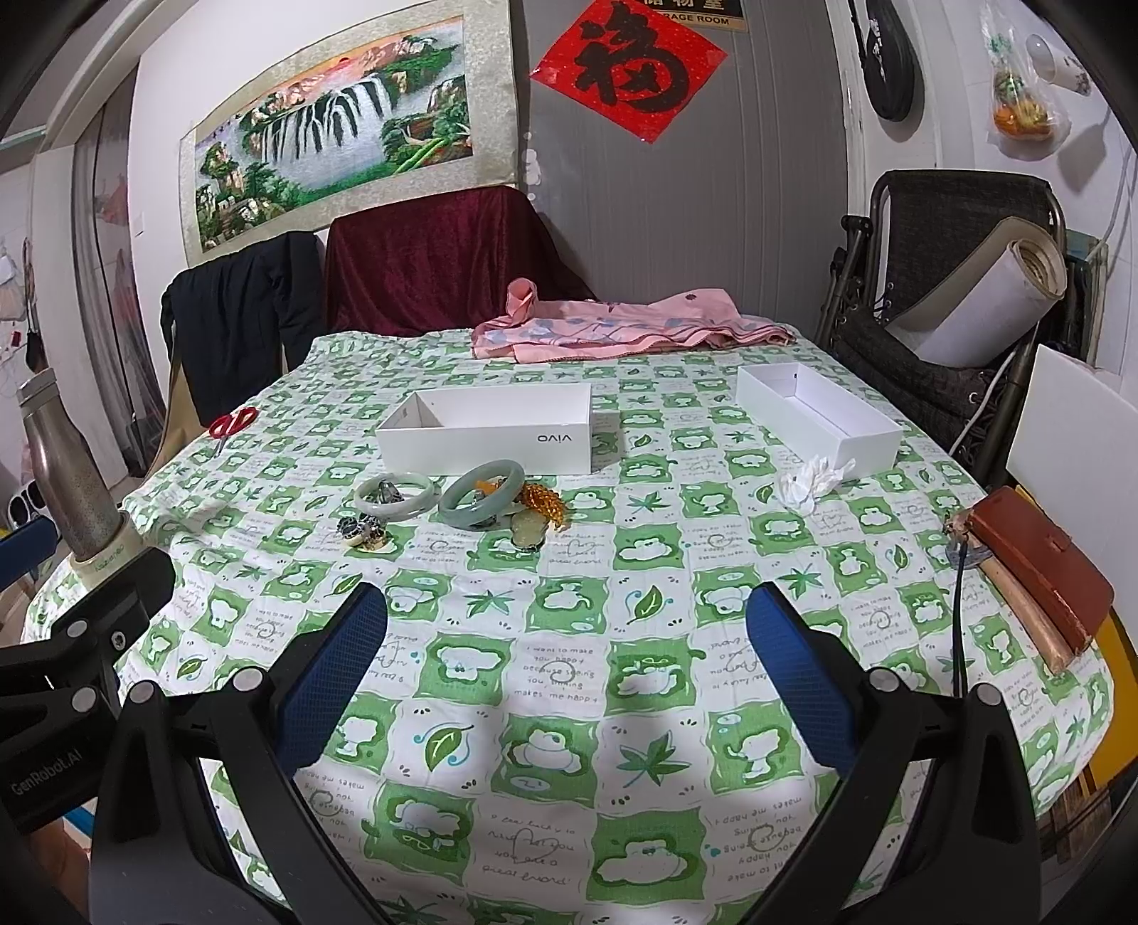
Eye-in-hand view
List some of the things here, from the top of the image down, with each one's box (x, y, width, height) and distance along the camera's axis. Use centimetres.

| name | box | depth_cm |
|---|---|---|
| black jacket | [161, 232, 164, 195] | 83.4 |
| pink cloth | [472, 278, 322, 86] | 70.0 |
| white cardboard box | [737, 363, 166, 116] | 42.8 |
| white cardboard box | [376, 384, 215, 91] | 33.8 |
| red scissors | [208, 406, 50, 51] | 51.1 |
| crumpled white tissue | [775, 457, 81, 59] | 30.5 |
| jade bangle | [438, 460, 87, 69] | 29.4 |
| jade bangle | [354, 473, 82, 49] | 31.1 |

